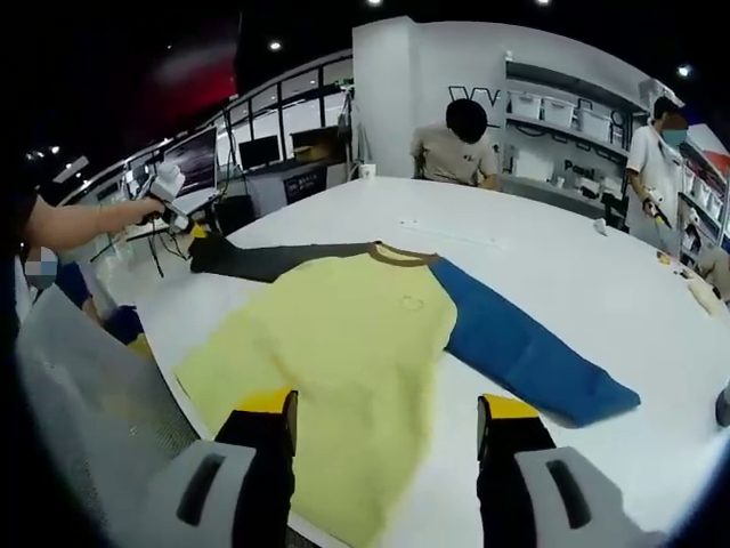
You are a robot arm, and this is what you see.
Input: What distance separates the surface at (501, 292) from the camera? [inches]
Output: 13.8
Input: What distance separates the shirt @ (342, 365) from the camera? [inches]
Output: 10.2
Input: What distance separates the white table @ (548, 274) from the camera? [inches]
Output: 15.2
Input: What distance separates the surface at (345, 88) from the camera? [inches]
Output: 106.4
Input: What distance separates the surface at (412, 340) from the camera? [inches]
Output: 11.1
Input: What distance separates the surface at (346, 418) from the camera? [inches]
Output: 8.1
